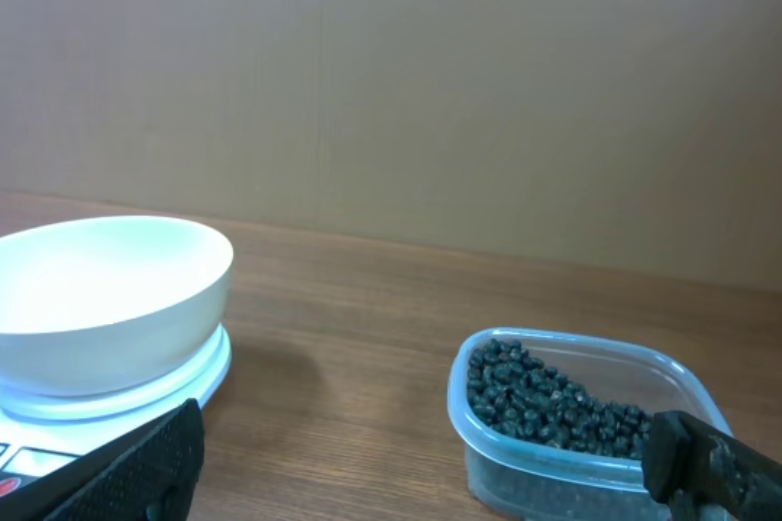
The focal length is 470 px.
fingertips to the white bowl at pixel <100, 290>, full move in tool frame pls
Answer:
Move 264mm to the left, 103mm down and 250mm forward.
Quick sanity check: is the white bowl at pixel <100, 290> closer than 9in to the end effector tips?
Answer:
No
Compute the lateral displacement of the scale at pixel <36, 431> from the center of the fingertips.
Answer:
237mm to the left, more or less.
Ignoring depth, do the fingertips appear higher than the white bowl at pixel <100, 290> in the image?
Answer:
No.
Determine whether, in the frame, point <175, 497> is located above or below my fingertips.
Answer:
Point <175, 497> appears below the fingertips in the frame.
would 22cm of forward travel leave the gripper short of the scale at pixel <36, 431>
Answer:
No
